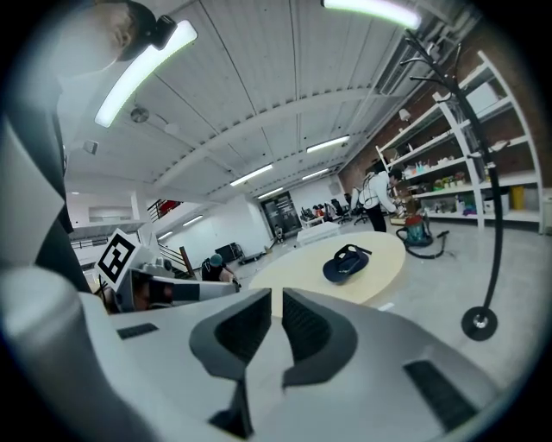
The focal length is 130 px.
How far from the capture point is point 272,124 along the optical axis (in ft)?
7.11

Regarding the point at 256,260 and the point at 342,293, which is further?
the point at 256,260

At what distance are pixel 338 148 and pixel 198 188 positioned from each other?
4756mm

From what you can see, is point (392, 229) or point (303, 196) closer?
point (392, 229)

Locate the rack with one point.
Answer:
[496, 208]

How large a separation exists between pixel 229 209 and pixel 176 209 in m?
2.12

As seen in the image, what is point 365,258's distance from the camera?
520mm

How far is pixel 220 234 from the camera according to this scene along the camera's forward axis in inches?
194.78

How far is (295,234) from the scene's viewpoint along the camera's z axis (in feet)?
17.32

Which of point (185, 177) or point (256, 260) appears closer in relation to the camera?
point (185, 177)

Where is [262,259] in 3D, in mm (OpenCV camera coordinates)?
(-539, 1296, 4651)

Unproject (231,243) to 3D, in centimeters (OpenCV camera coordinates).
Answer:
(-180.6, 78.4, 494.5)

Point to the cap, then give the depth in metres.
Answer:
(345, 263), 0.583 metres

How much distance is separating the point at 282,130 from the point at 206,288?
10.335 feet

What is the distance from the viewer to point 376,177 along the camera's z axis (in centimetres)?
167.8

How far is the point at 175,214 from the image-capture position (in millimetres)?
4257

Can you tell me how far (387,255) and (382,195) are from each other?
5.511 ft

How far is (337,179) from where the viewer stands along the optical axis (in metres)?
5.08

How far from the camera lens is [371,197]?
5.927ft
